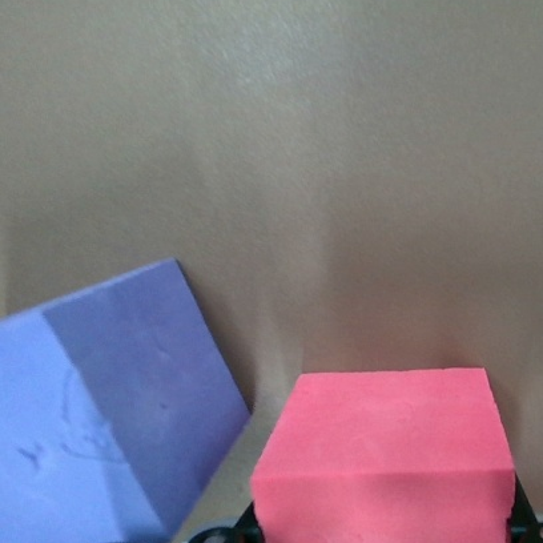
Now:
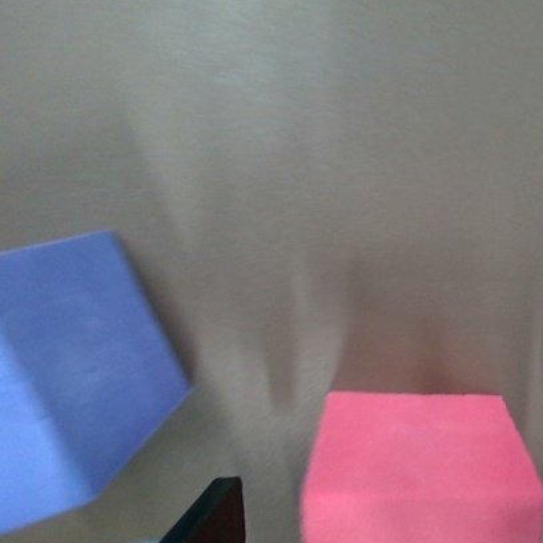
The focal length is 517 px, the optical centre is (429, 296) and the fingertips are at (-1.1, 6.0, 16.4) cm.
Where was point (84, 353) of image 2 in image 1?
[157, 390]
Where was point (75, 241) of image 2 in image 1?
[145, 273]
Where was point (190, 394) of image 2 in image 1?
[250, 421]
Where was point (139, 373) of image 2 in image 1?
[205, 404]
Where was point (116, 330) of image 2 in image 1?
[184, 363]
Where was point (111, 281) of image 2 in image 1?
[177, 312]
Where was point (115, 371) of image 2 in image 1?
[184, 406]
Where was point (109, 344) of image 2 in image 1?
[178, 377]
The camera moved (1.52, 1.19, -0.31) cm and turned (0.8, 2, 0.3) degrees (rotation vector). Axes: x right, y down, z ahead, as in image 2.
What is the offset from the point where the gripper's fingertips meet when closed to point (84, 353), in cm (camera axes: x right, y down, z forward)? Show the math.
In image 1: (157, 390)
Lens distortion: small
Corrected for the turn = (157, 390) rotated by (-0.8, -2, -0.3) degrees = (133, 401)
Parallax in x = 133 - 84 = 49 px
Pixels from centre = 133 - 429 = -296 px
Depth = (focal length × move right - pixels from centre × move ahead) / parallax = (517 × 1.52 - (-296) × (-0.31)) / 49 = (785.84 - 91.76) / 49 = 694.08 / 49 = 14.2 cm
Right of the camera = (x - centre x) × depth / focal length = (84 - 429) × 14.2 / 517 = -9.5 cm
Down from the camera = (y - centre y) × depth / focal length = (353 - 296) × 14.2 / 517 = 1.6 cm
From the fingertips = (right, down, depth) - fingertips = (-9.5, 1.6, 14.2) - (-1.1, 6.0, 16.4) = (-8.4, -4.4, -2.2) cm
Would closing now pinch that exact spot? no
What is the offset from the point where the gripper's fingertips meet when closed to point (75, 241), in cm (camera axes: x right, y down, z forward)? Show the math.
In image 1: (145, 273)
Lens distortion: small
Corrected for the turn = (145, 273) rotated by (-0.8, -2, -0.3) degrees = (121, 281)
Parallax in x = 121 - 75 = 46 px
Pixels from centre = 121 - 429 = -308 px
Depth = (focal length × move right - pixels from centre × move ahead) / parallax = (517 × 1.52 - (-308) × (-0.31)) / 46 = (785.84 - 95.48) / 46 = 690.36 / 46 = 15.0 cm
Right of the camera = (x - centre x) × depth / focal length = (75 - 429) × 15.0 / 517 = -10.3 cm
Down from the camera = (y - centre y) × depth / focal length = (241 - 296) × 15.0 / 517 = -1.6 cm
From the fingertips = (right, down, depth) - fingertips = (-10.3, -1.6, 15.0) - (-1.1, 6.0, 16.4) = (-9.2, -7.6, -1.4) cm
Would closing now pinch that exact spot? no
